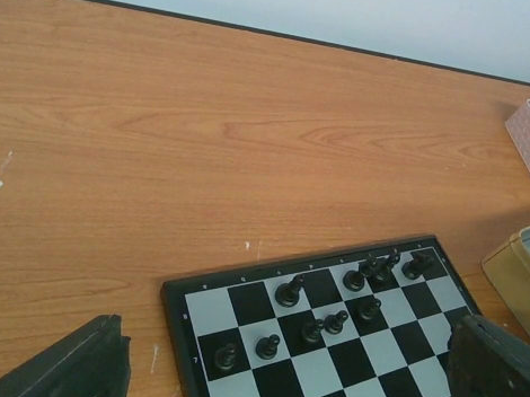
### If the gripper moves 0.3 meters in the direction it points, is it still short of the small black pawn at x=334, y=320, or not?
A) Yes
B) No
B) No

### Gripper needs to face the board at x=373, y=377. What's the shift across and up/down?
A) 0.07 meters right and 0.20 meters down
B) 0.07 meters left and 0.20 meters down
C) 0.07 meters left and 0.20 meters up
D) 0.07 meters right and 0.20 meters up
A) 0.07 meters right and 0.20 meters down

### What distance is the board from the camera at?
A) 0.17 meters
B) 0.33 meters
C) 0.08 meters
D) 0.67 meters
B) 0.33 meters

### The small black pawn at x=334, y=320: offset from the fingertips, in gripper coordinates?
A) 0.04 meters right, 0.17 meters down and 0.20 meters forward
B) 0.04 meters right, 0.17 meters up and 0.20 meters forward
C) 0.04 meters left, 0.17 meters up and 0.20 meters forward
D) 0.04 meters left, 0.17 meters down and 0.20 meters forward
A) 0.04 meters right, 0.17 meters down and 0.20 meters forward

